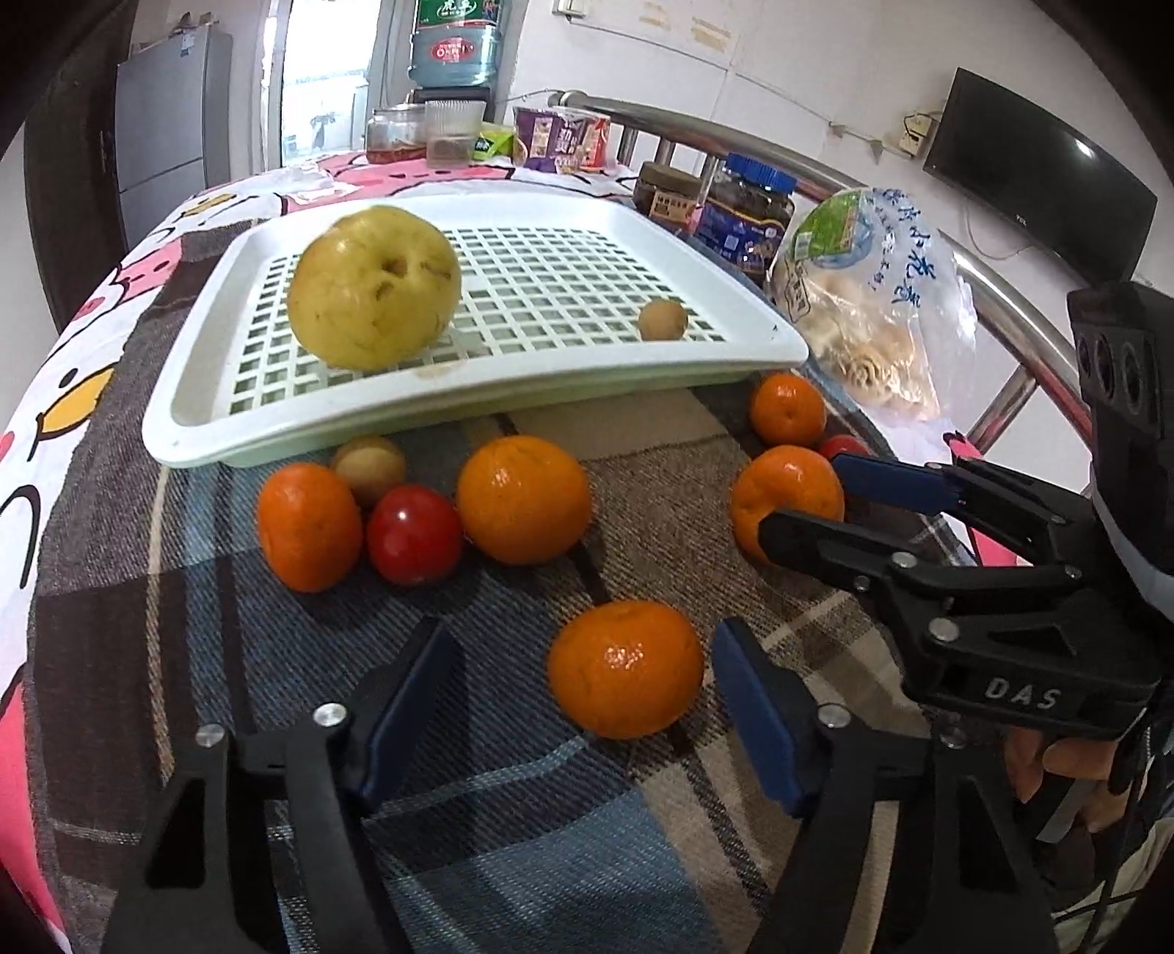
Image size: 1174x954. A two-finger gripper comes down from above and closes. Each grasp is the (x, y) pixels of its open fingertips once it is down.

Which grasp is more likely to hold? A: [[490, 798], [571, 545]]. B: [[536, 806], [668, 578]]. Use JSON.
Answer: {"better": "B", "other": "slips"}

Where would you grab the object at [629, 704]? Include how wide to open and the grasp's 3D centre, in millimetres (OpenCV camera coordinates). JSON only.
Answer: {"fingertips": [[539, 608], [690, 754]], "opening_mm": 60, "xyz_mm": [9, 48, 116]}

